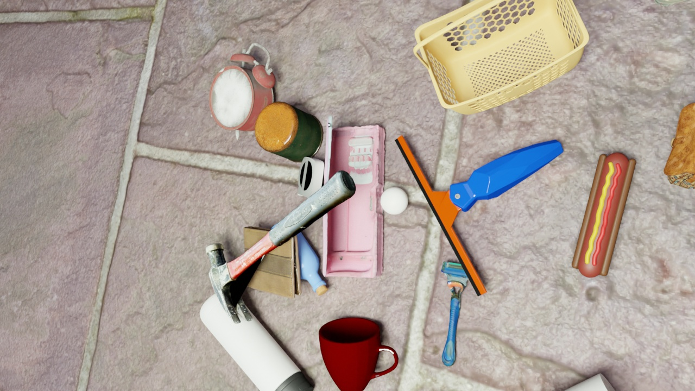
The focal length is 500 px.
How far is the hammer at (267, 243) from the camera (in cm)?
71.9
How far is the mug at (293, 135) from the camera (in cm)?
81.0
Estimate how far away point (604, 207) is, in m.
0.58
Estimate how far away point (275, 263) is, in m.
0.76
